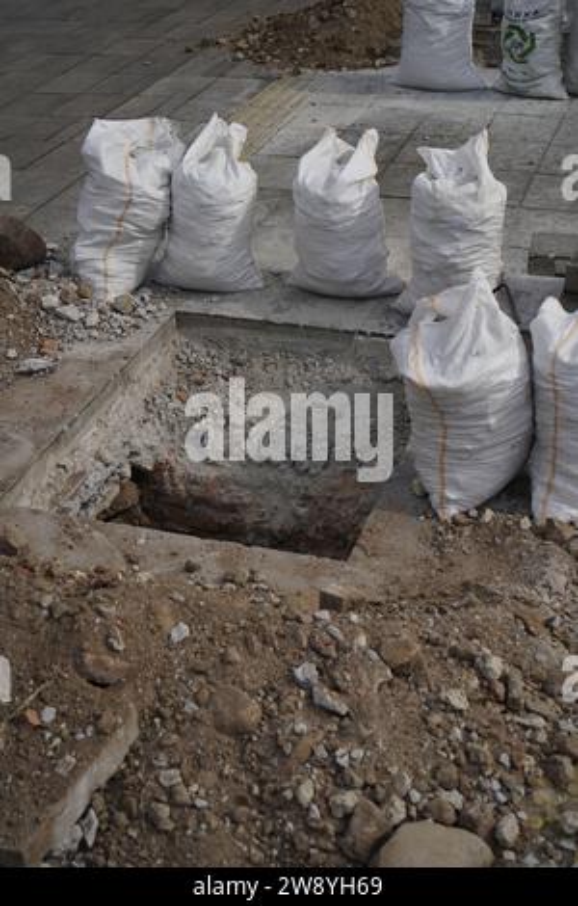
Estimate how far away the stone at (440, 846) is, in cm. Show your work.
Edge pixels: (374, 856), (493, 856)
Real span ≈ 34.9 cm
Span in pixels = 493 − 374 = 119 px
Focal length ≈ 1150 px
Depth = focal length × real span ÷ span in pixels = 1150 × 34.9 ÷ 119 = 337.3 cm
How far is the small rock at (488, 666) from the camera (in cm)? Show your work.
Edge pixels: (476, 657), (503, 674)
Real span ≈ 10.9 cm
Span in pixels = √((503 − 476)² + (674 − 657)²) = 32 px
Depth = focal length × real span ÷ span in pixels = 1150 × 10.9 ÷ 32 = 391.7 cm
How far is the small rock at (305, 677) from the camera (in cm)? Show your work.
Edge pixels: (305, 661), (305, 689)
Real span ≈ 9.1 cm
Span in pixels = 689 − 661 = 28 px
Depth = focal length × real span ÷ span in pixels = 1150 × 9.1 ÷ 28 = 373.8 cm
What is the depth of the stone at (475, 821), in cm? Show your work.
Edge pixels: (462, 808), (493, 826)
Real span ≈ 10.8 cm
Span in pixels = √((493 − 462)² + (826 − 808)²) = 36 px
Depth = focal length × real span ÷ span in pixels = 1150 × 10.8 ÷ 36 = 345.0 cm
